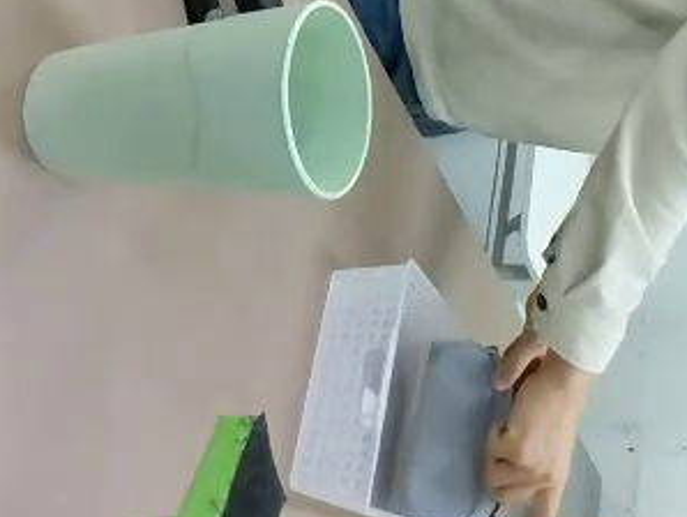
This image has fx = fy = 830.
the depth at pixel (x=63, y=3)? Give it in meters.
It's about 0.420 m away.
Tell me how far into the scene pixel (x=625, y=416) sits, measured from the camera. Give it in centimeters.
Pixel (x=625, y=416) sits about 394.4 cm away.
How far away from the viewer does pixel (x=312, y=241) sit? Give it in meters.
0.691 m or so.
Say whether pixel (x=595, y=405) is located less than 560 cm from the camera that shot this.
yep
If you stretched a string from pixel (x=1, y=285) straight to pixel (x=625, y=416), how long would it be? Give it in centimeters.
Roughly 396.0 cm in a straight line.
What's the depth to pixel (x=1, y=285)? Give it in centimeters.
It's 39.3 cm away.
